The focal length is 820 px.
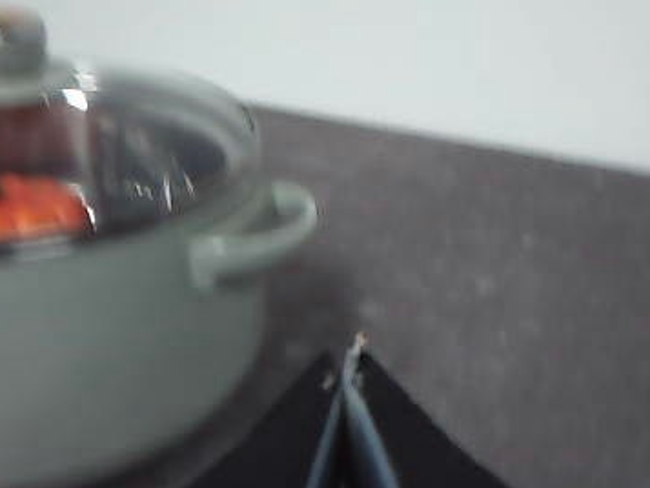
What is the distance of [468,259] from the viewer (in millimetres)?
595

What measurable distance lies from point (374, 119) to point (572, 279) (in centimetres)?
33.8

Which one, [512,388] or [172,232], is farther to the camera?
[512,388]

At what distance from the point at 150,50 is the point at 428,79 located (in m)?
0.316

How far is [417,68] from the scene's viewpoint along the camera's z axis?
2.661 feet

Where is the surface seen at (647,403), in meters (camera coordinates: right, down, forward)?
(0.179, 0.088, 0.456)

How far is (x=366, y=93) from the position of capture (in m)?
0.841

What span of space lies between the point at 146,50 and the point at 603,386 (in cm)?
63.9

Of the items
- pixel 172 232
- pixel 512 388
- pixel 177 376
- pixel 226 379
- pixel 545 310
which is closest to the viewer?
pixel 172 232

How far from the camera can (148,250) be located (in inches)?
12.76

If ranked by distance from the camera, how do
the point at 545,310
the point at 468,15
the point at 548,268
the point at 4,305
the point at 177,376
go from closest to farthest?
the point at 4,305 → the point at 177,376 → the point at 545,310 → the point at 548,268 → the point at 468,15

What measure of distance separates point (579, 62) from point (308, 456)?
72.8 cm

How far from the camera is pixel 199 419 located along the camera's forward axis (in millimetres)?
382

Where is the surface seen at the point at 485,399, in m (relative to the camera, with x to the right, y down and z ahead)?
(0.088, 0.085, 0.452)

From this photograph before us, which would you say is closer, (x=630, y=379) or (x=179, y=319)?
(x=179, y=319)

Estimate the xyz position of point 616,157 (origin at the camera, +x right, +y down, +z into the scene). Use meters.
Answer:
(0.280, -0.083, 0.781)

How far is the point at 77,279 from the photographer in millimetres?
309

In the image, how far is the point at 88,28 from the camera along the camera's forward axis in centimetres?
92.1

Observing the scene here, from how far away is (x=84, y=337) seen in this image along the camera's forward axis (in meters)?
0.321

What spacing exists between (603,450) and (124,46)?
0.696 metres

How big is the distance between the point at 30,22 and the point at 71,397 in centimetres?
16.7

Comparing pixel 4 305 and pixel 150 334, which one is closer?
pixel 4 305

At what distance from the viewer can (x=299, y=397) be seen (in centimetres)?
11.1
